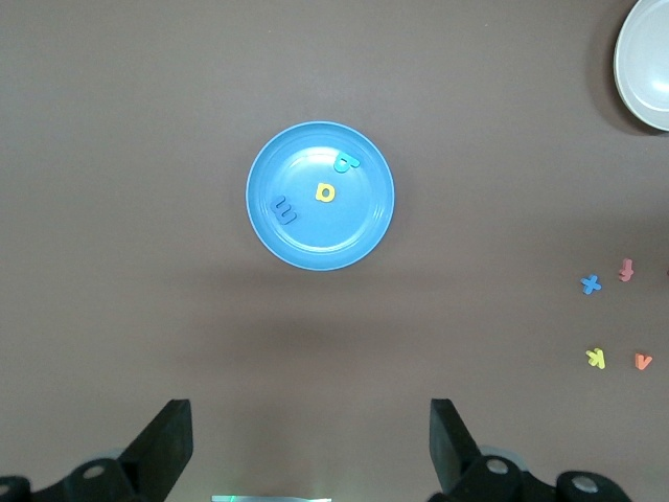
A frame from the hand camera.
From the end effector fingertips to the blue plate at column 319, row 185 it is 41.6 cm.
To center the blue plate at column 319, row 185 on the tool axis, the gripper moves 1.5 cm to the left and 12.3 cm up.
